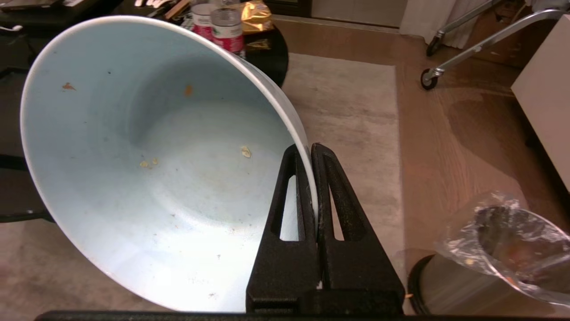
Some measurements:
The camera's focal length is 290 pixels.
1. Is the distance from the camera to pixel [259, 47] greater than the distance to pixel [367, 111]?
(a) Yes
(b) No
(b)
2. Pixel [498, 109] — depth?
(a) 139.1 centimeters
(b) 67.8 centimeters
(a)
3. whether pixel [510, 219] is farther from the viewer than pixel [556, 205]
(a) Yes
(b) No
(b)
